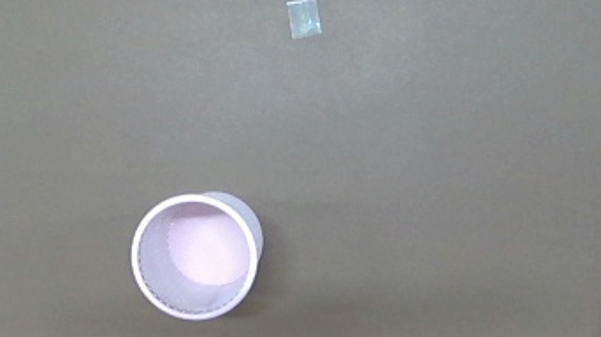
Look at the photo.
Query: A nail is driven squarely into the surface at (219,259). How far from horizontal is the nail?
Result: 87°
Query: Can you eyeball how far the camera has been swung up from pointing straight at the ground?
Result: 2°
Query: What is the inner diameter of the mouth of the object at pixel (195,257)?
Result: 8.1 cm
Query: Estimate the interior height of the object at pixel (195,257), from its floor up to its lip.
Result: 9.0 cm
